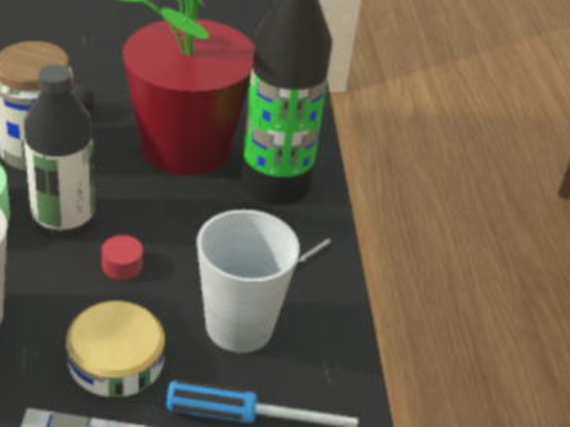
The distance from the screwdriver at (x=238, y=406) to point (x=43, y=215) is 0.29 metres.
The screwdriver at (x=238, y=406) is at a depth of 0.78 metres.
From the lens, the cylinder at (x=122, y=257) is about 0.89 metres away.
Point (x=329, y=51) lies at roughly 0.90 metres from the camera.
